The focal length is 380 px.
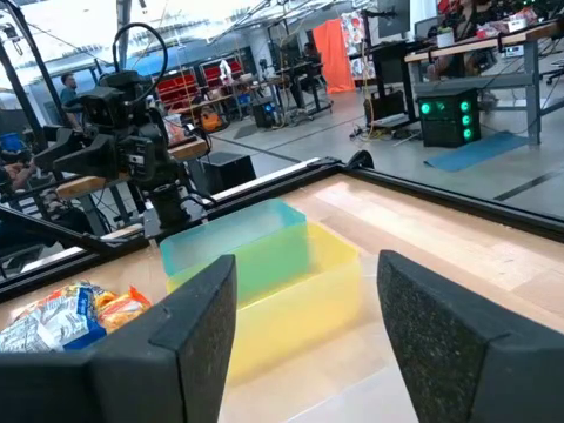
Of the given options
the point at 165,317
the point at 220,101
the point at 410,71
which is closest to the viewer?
the point at 165,317

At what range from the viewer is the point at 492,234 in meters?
0.462

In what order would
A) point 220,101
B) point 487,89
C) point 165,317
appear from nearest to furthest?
point 165,317 → point 487,89 → point 220,101

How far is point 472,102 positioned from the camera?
3.541 m

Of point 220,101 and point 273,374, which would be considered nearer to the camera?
point 273,374

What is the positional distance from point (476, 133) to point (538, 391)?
406.7 centimetres

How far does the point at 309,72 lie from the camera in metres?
5.092

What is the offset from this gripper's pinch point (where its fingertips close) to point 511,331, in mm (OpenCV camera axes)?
(32, 2, -44)

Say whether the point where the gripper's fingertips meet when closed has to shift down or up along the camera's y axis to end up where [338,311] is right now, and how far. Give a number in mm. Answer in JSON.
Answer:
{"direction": "down", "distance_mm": 76}

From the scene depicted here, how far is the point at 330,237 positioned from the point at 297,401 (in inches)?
7.18

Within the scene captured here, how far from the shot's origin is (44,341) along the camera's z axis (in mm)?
365

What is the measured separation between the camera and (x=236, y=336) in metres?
0.329

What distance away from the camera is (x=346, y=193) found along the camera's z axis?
28.47 inches

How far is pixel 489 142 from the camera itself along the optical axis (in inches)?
137.21

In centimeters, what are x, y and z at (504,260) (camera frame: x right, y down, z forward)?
(23.4, 5.1, 40.7)

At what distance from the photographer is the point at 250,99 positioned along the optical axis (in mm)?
5156

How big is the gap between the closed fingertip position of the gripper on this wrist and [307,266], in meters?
0.371

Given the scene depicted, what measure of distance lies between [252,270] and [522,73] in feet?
11.686

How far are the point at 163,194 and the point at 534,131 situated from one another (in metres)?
3.507

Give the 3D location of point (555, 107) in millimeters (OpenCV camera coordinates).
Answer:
(2330, -888, 3310)

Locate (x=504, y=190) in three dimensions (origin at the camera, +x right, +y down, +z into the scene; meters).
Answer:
(1.452, -0.135, 2.526)

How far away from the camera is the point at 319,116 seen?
548.0 centimetres

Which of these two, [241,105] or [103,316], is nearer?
[103,316]

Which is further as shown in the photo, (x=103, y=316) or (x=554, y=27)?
(x=554, y=27)

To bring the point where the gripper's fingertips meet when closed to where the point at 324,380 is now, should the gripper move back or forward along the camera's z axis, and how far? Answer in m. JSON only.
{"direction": "forward", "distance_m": 0.208}

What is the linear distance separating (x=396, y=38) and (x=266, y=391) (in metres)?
4.580

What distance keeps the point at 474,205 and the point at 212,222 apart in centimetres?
35.9
